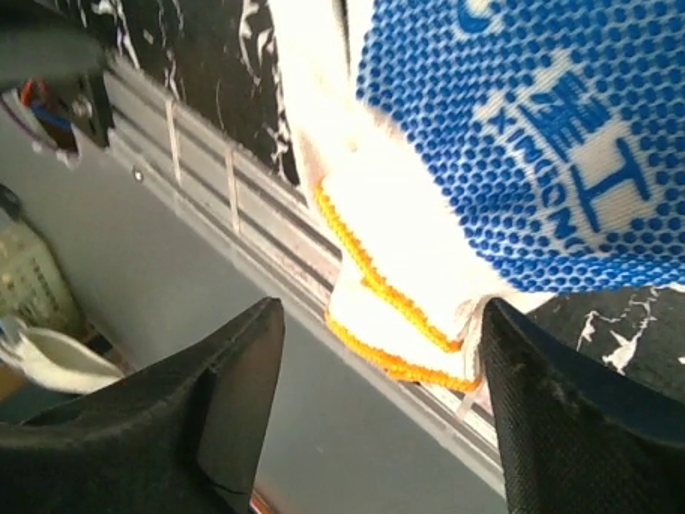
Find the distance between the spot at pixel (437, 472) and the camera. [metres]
Roughly 0.328 metres.
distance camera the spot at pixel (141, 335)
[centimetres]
Roughly 64.7 centimetres.
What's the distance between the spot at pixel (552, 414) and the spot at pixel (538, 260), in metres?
Roughly 0.078 metres.
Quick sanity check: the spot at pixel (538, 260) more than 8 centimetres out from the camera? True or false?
True.
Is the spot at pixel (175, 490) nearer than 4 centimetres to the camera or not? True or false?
False.
